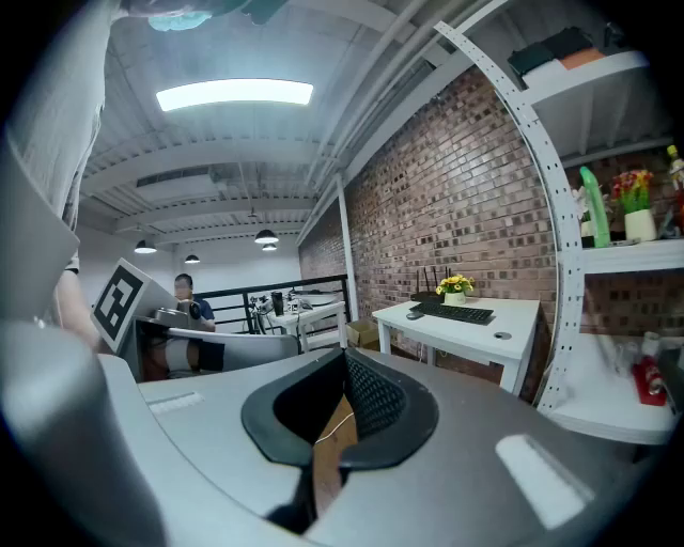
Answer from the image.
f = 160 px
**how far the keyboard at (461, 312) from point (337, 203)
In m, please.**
Around 2.728 m.

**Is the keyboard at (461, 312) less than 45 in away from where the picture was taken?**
Yes.

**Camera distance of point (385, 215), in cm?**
Around 168.7 cm.

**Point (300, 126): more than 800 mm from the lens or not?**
Yes.

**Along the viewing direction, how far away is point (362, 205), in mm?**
Around 2070 mm.

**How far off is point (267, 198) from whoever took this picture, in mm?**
Around 3532 mm.

